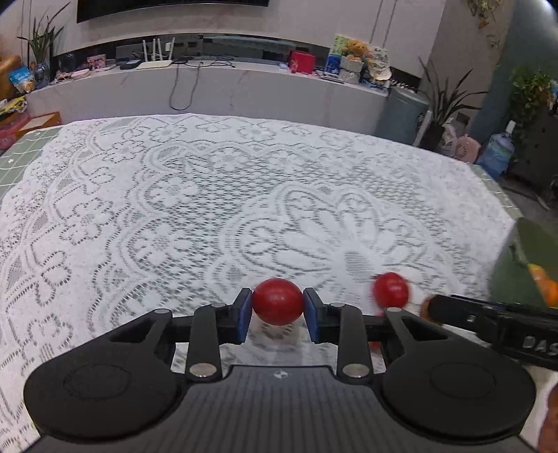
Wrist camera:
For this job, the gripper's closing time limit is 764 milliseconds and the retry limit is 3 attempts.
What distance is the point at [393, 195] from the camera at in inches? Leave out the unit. 13.0
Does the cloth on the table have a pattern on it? Yes, it has a swirling pattern.
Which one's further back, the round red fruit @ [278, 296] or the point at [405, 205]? point at [405, 205]
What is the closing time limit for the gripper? 764 milliseconds
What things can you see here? I can see a patterned white tablecloth, several round reddish objects, a black two-fingered gripper, a dark container at the right edge, and some plants in the background.
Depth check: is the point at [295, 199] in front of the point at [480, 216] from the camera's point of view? yes
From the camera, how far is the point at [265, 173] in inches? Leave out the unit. 12.1
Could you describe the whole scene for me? A black gripper reaches over a table covered with a white cloth that has a grey swirling pattern, with a shiny round red object between its fingertips. More round objects sit behind its right finger, and a dark container is at the right edge. In the background there are plants and a long white surface with assorted items along it.
